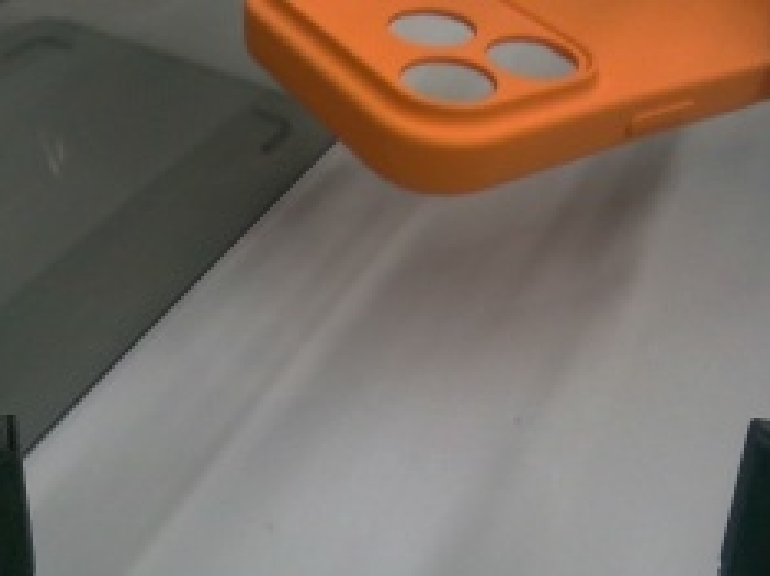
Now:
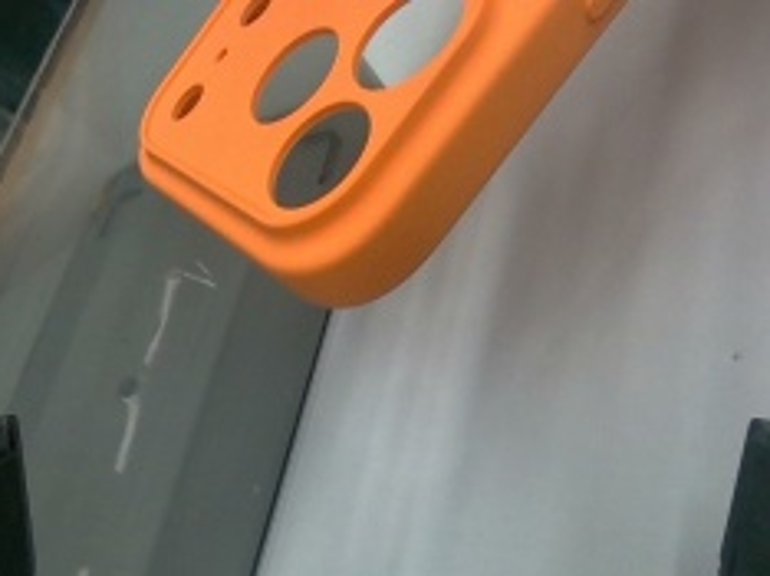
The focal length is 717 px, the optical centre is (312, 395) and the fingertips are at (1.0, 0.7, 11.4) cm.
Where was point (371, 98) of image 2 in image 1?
[498, 72]
